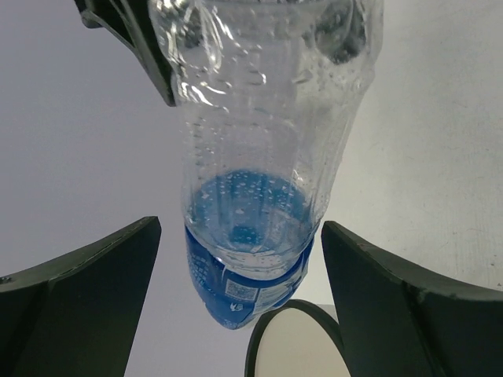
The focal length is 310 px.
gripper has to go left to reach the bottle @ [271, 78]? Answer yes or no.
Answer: No.
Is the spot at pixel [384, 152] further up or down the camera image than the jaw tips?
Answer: Up.
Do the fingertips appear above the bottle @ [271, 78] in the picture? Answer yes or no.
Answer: No.
